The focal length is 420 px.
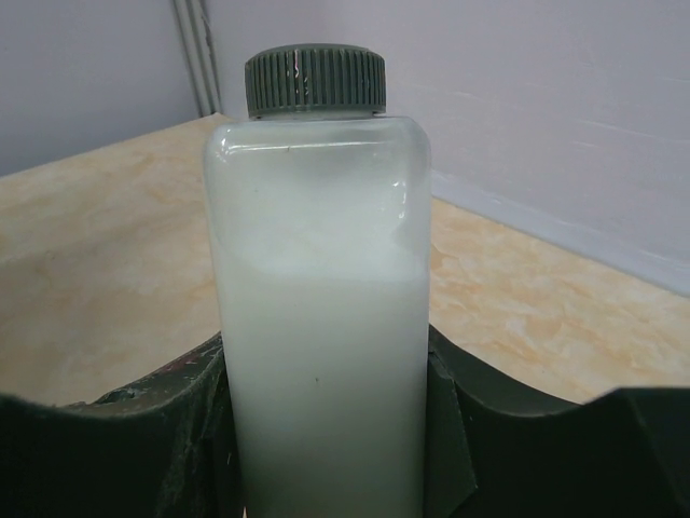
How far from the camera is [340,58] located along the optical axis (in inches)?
3.69

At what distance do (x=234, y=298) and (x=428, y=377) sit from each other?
0.052m

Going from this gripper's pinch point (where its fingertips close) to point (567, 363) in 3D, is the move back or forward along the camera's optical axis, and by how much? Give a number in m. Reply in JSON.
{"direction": "forward", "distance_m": 0.098}

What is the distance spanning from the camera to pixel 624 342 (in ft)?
0.845

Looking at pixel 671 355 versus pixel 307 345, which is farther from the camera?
pixel 671 355

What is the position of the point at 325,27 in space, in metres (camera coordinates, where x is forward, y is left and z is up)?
(0.470, 0.022, 0.263)

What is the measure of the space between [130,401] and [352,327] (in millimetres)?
46

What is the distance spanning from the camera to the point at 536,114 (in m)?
0.343

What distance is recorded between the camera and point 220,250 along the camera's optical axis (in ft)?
0.311

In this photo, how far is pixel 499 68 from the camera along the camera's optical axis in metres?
0.348

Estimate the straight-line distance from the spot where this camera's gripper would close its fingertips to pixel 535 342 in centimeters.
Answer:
16.8

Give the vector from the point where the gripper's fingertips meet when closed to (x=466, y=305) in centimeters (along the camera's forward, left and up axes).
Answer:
(14.0, -8.7, -1.0)

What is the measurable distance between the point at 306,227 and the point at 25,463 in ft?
0.201

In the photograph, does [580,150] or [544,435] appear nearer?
[544,435]

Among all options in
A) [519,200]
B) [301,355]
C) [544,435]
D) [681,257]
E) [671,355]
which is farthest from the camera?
[519,200]

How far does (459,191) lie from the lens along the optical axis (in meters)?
0.415

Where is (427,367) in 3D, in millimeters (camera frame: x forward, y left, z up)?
(107, -21, -27)

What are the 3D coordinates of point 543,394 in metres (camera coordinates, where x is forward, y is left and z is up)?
(0.081, -0.038, -0.025)

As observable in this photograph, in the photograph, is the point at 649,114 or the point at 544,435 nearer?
the point at 544,435

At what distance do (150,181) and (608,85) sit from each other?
0.440m

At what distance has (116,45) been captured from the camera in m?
0.584

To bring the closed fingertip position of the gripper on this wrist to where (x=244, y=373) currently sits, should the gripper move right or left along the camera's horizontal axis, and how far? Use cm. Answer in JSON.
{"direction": "left", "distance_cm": 2.0}

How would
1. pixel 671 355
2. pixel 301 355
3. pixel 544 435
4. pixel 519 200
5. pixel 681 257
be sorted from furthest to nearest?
pixel 519 200, pixel 681 257, pixel 671 355, pixel 301 355, pixel 544 435

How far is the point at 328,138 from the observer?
0.088m

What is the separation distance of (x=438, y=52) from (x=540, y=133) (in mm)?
120

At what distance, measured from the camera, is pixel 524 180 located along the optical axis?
14.81 inches

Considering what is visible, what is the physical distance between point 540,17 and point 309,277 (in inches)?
12.74
